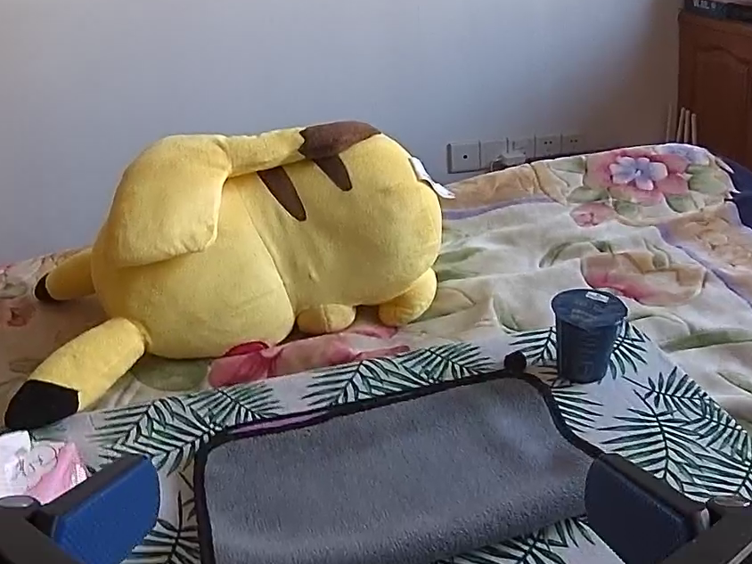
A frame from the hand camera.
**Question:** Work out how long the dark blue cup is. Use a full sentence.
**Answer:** Measured end to end, the dark blue cup is approximately 8.5 cm.

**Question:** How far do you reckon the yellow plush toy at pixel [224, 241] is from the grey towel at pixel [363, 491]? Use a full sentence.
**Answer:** Measured point to point, the yellow plush toy at pixel [224, 241] and the grey towel at pixel [363, 491] are 30.3 cm apart.

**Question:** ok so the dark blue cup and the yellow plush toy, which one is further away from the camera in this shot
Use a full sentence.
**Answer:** Between the dark blue cup and the yellow plush toy, the one lying at greater depth is the yellow plush toy.

